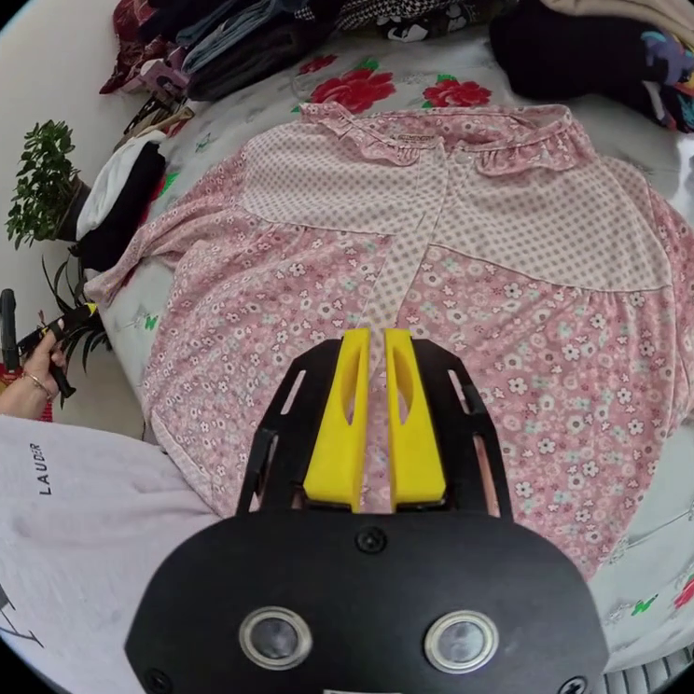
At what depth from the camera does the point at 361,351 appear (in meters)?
0.106

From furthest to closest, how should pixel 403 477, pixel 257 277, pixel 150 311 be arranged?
pixel 150 311
pixel 257 277
pixel 403 477

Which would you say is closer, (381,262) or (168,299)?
(381,262)

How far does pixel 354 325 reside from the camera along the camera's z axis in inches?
8.23

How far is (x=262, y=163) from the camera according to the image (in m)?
0.264

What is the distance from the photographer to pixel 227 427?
244 mm

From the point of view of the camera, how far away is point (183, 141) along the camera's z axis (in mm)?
438

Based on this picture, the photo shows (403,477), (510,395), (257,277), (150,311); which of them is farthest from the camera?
(150,311)

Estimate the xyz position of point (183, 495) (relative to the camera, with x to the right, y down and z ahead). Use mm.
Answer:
(-197, 177, 251)

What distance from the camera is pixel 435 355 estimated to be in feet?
0.319

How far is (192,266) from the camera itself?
0.290 m

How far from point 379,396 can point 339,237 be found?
0.466 feet

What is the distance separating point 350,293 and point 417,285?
0.181 feet

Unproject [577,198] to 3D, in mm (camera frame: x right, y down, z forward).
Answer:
(188, -121, 139)

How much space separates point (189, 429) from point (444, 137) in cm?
41.8

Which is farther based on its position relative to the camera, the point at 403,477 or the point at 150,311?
the point at 150,311

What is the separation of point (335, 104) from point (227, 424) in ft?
1.233

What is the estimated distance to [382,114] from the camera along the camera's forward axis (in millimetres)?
219

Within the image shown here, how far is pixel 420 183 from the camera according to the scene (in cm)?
20.1

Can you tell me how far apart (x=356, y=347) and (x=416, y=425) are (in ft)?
0.143

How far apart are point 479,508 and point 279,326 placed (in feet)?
0.694

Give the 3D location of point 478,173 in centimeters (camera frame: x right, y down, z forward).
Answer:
(11.4, -15.2, 18.1)

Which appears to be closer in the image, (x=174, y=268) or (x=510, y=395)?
(x=510, y=395)
